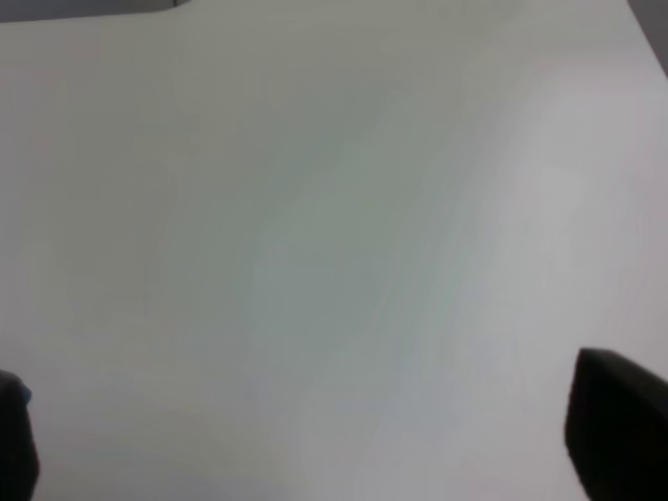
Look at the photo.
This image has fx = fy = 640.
> Give me the range from the camera to the spot at (x=97, y=282).
Options: 19.5 cm | 29.2 cm | 43.8 cm
43.8 cm
> Is the spot at (x=548, y=331) located more distant from the camera compared to the spot at (x=188, y=193)?
Options: No | Yes
No
> Measure how far the spot at (x=97, y=282) and the spot at (x=432, y=81) are from each other.
Options: 30.7 cm | 16.5 cm
30.7 cm
> Give me the depth of the spot at (x=62, y=244).
Options: 21.8 cm | 10.4 cm | 45.7 cm
45.7 cm
> which one closer to camera, the spot at (x=432, y=81) or the spot at (x=360, y=217)?
Options: the spot at (x=360, y=217) | the spot at (x=432, y=81)
the spot at (x=360, y=217)
